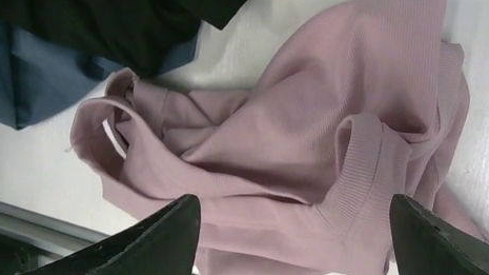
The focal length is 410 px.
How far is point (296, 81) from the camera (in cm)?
27.8
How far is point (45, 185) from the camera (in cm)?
42.2
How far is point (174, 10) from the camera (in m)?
0.29
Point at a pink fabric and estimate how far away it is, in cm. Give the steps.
Location: (294, 163)
Endpoints: (131, 213), (467, 108)
Size in pixels = √((467 - 131)² + (213 - 108)²) = 352 px
Real size ≈ 25.7 cm
Distance = focal length × real size / size in pixels = 410 × 25.7 / 352 = 29.9 cm
